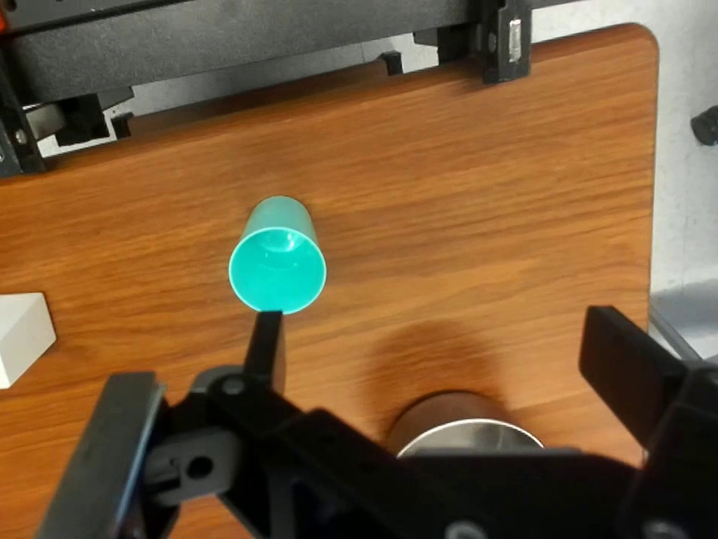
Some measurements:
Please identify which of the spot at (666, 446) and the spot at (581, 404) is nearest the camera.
spot at (666, 446)
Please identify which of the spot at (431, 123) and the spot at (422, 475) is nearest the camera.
spot at (422, 475)
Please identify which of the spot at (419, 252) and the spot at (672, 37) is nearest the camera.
spot at (419, 252)
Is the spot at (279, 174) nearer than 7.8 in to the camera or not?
no
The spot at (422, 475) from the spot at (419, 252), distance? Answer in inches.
10.7
